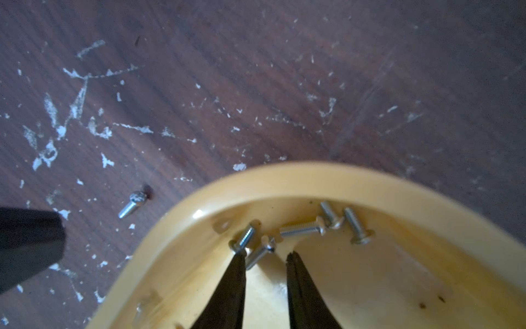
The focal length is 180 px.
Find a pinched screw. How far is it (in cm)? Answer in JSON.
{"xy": [316, 226], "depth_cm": 9.3}
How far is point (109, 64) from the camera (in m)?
0.118
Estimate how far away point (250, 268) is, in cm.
10.4
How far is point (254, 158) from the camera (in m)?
0.102
